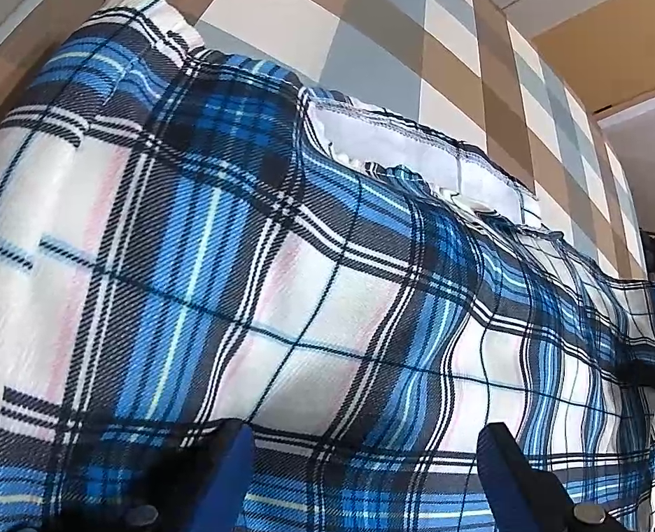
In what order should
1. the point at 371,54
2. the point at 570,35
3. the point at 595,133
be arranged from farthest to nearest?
the point at 570,35, the point at 595,133, the point at 371,54

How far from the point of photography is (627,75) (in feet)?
5.159

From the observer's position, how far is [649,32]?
51.96 inches

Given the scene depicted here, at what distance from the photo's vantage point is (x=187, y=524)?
0.223 ft

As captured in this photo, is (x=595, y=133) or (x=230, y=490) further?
(x=595, y=133)

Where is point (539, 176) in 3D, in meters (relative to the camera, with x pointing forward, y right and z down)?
(0.294, 0.157, -0.071)

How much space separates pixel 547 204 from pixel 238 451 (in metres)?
0.282

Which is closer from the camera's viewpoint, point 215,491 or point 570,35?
point 215,491

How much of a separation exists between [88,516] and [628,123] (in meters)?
2.413

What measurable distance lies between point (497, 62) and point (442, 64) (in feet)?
0.334

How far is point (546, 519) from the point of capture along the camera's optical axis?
0.066 m

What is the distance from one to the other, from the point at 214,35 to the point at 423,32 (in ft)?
0.516

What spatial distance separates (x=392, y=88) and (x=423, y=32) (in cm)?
7.9

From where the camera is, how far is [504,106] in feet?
0.953

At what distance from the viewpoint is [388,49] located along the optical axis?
8.53 inches

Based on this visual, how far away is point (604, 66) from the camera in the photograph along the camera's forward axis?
1.578 meters

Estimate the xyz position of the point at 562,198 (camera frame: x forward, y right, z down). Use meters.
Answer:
(0.315, 0.189, -0.060)

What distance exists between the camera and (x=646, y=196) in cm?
155.7

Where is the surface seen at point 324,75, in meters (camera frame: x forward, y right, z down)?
(0.179, -0.003, -0.084)

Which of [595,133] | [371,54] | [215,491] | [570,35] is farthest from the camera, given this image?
[570,35]

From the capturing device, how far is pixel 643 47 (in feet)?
4.615

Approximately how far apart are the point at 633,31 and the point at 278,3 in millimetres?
2018
